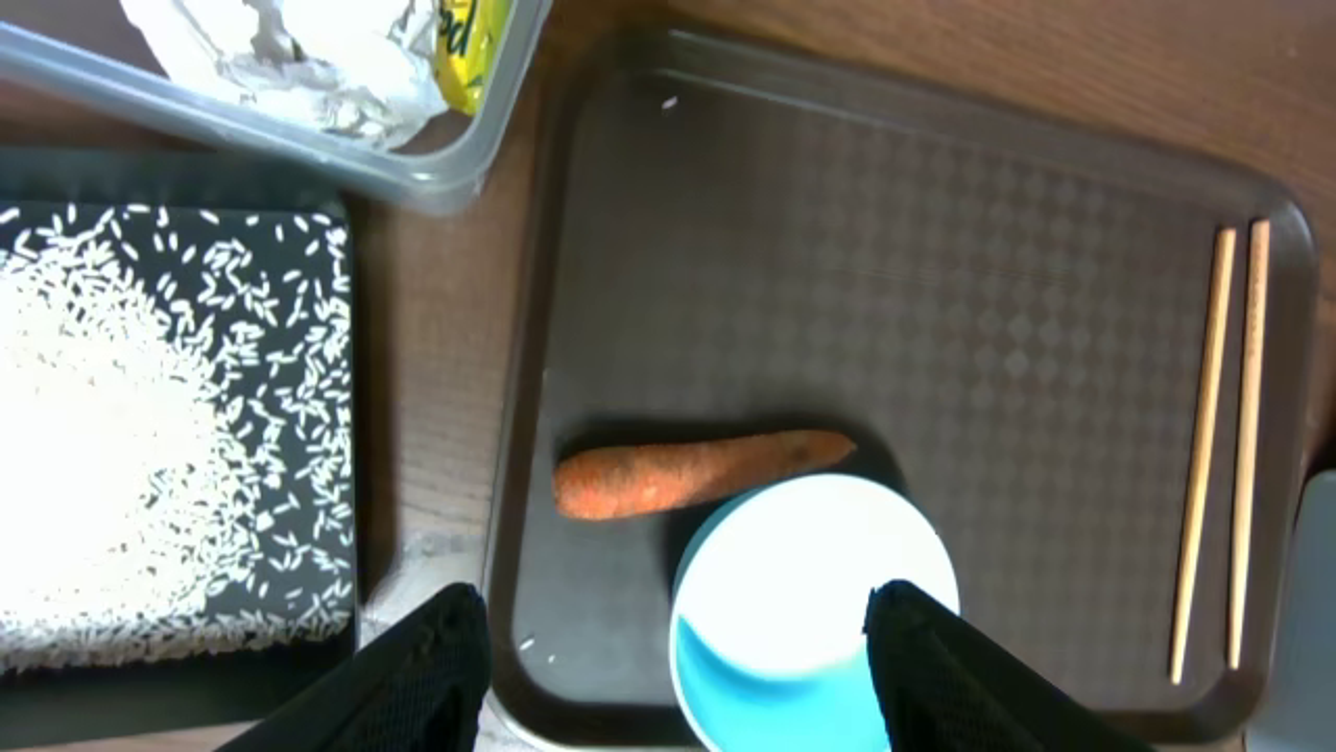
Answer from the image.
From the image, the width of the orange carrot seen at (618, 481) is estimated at 2 centimetres.
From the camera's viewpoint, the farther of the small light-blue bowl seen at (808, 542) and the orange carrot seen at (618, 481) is the small light-blue bowl.
